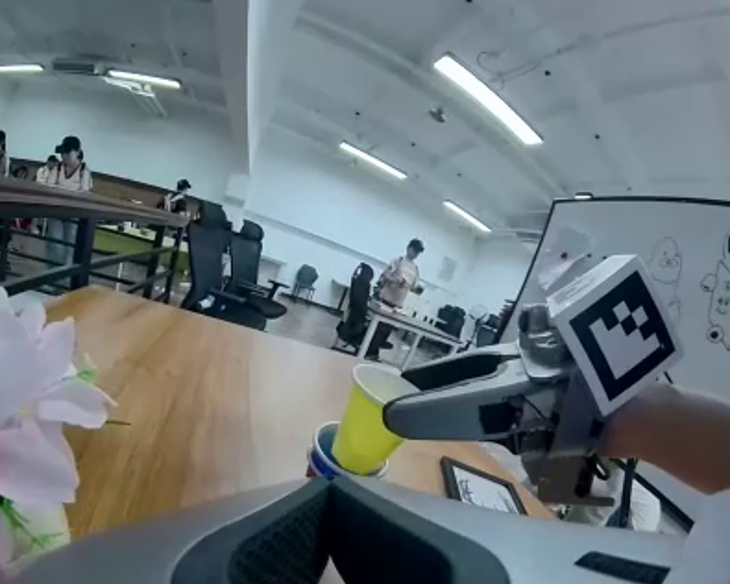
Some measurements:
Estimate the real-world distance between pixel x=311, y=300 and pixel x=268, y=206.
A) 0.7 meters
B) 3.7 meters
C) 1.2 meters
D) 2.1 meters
D
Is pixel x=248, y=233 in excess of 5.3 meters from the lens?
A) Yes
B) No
B
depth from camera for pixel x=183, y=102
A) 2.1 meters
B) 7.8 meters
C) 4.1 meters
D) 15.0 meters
C
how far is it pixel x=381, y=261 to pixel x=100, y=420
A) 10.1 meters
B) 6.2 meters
B
